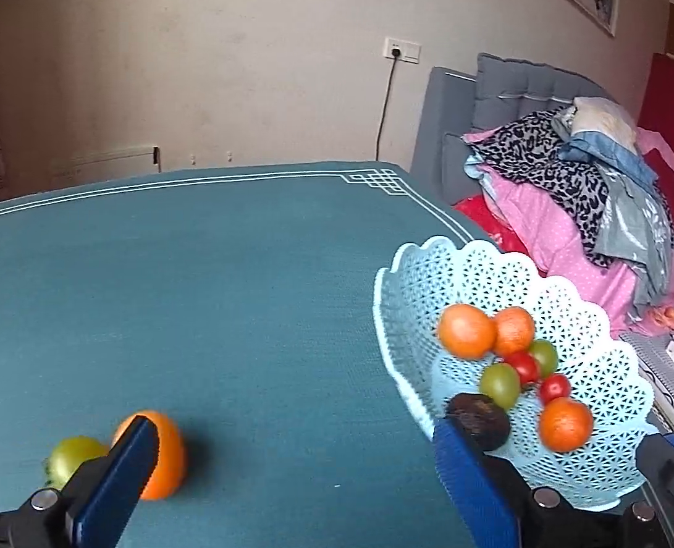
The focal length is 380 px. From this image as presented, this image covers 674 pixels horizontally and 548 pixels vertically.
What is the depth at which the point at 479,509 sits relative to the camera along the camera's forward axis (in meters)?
0.07

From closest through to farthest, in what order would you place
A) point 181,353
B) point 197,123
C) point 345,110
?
point 181,353
point 197,123
point 345,110

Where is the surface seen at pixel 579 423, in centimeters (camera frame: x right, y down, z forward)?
(15.3, 8.5, 18.6)

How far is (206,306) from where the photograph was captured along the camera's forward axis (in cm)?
26.2

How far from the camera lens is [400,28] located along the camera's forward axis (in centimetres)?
134.4

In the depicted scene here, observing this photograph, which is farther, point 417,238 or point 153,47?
point 153,47

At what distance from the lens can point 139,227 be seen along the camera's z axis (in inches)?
12.95

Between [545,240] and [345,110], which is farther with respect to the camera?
[345,110]

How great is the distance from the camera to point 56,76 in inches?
35.20

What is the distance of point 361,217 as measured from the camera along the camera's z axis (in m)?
0.41

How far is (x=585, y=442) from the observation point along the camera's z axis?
7.86 inches

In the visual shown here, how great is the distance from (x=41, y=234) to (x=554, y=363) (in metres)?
0.47

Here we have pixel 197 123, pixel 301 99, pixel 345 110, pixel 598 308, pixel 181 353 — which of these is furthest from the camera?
pixel 345 110

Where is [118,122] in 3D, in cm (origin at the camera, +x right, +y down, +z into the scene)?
(-74.5, -56.2, 110.8)

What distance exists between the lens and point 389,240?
1.252 ft

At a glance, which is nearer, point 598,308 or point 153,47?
point 598,308

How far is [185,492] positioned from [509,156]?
1.58 m

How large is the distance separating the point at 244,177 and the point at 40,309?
0.29 m

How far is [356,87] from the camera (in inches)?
56.65

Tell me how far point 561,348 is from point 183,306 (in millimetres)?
298

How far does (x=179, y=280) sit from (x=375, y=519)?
220 mm

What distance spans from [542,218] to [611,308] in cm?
39.9

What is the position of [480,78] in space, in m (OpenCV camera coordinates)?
(0.643, -0.864, 1.432)
